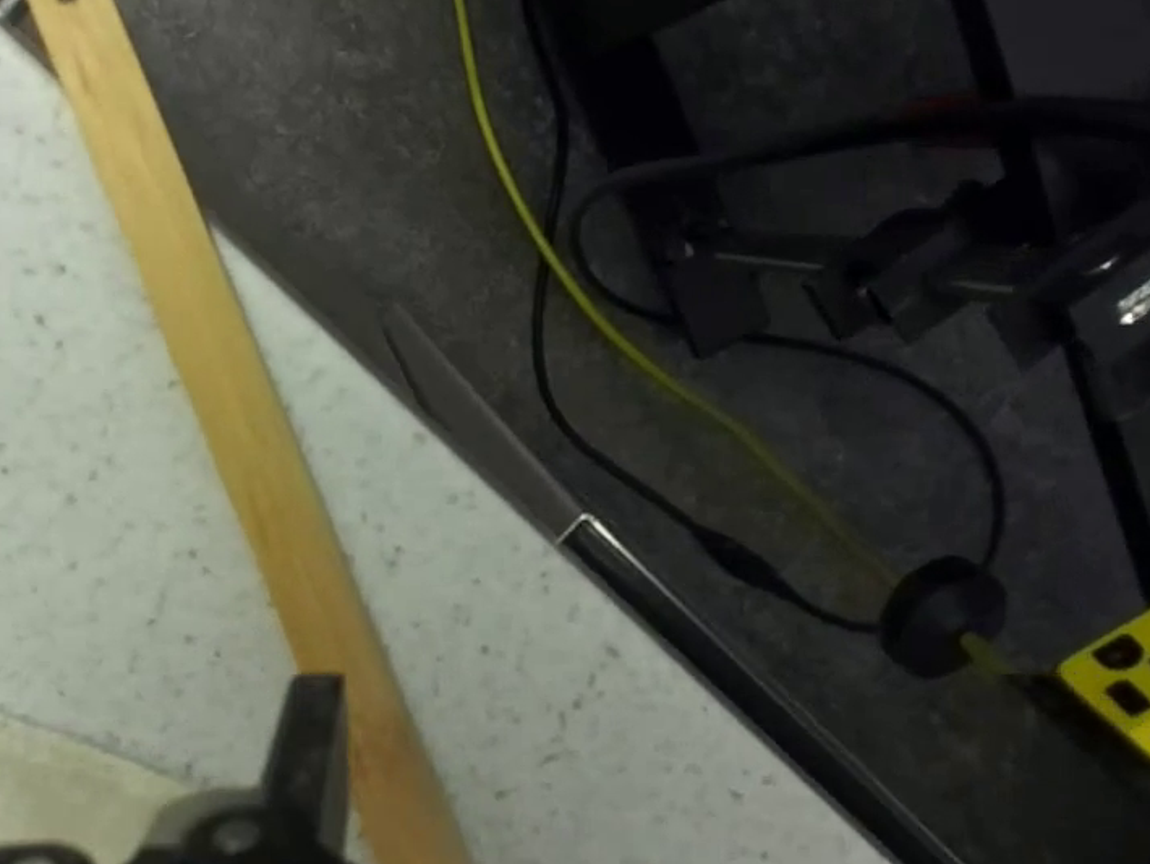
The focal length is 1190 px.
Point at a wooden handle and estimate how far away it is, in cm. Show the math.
Position in the image: (400, 803)
Endpoints: (213, 458), (291, 426)
Size in pixels = √((291 - 213)² + (458 - 426)²) = 84 px
Actual size ≈ 1.5 cm
Depth = focal length · actual size / size in pixels = 1190 · 1.5 / 84 = 21.2 cm
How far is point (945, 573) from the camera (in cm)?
54.9
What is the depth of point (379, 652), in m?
0.229
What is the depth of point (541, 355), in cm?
101.3
